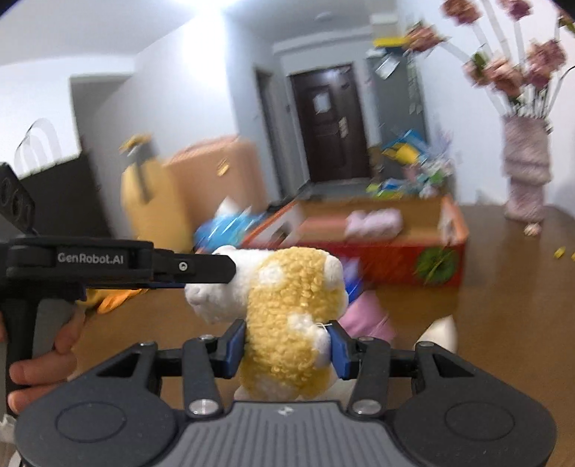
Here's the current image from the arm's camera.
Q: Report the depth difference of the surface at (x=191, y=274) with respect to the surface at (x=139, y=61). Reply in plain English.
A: Close to -261 cm.
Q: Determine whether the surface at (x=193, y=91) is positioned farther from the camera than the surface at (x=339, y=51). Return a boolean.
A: False
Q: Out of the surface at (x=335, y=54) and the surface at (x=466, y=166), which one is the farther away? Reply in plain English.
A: I think the surface at (x=335, y=54).
